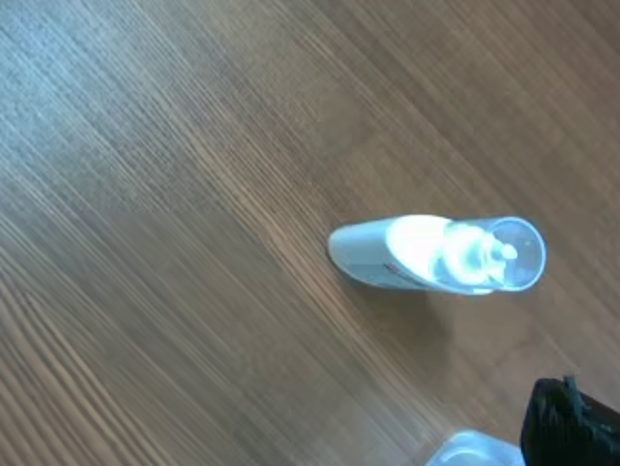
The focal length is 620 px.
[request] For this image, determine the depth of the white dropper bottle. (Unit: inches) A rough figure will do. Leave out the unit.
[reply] 11
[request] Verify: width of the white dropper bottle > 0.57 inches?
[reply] yes
